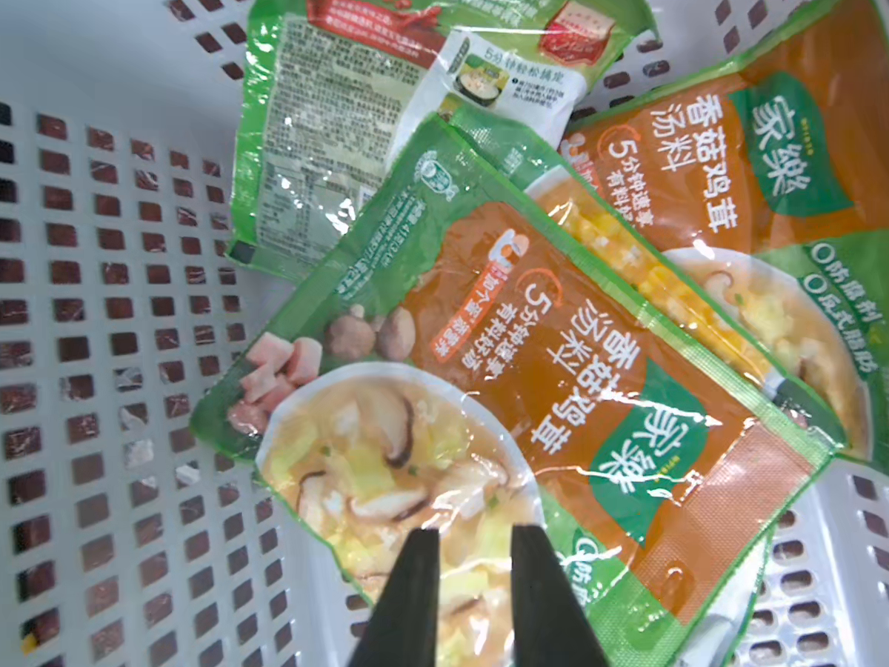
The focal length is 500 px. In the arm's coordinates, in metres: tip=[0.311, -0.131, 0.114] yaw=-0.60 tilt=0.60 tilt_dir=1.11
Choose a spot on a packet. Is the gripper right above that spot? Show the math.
Packet: pixel (467, 387)
Spot straight below the gripper: (492, 468)
Offset right in the image ≈ -0.007 m
Offset up in the image ≈ 0.022 m
Image right, in the arm's axes = (cos(yaw), sin(yaw)) = (cos(-0.60), sin(-0.60)) = (0.825, -0.565)
Image up, in the arm's axes = (-sin(yaw), cos(yaw)) = (0.565, 0.825)
Move = offset right · image right + offset up · image up = -0.007 · (0.825, -0.565) + 0.022 · (0.565, 0.825) = (0.007, 0.022) m
Goal = tip + move = (0.311, -0.131) + (0.007, 0.022) = (0.318, -0.109) m
Distance to move = √(0.007² + 0.022²) = 0.023 m
Lined up (within 0.02 m)? 0.023 ≥ 0.02, so no
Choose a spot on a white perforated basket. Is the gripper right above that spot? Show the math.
White perforated basket: pixel (56, 11)
Spot straight below the gripper: (492, 468)
Offset right in the image ≈ -0.124 m
Offset up in the image ≈ 0.127 m
Image right, in the arm's axes = (cos(yaw), sin(yaw)) = (cos(-0.60), sin(-0.60)) = (0.825, -0.565)
Image up, in the arm's axes = (-sin(yaw), cos(yaw)) = (0.565, 0.825)
Move = offset right · image right + offset up · image up = -0.124 · (0.825, -0.565) + 0.127 · (0.565, 0.825) = (-0.031, 0.175) m
Goal = tip + move = (0.311, -0.131) + (-0.031, 0.175) = (0.280, 0.044) m
Distance to move = √((-0.031)² + 0.175²) = 0.178 m
Lined up (within 0.02 m)? 0.178 ≥ 0.02, so no
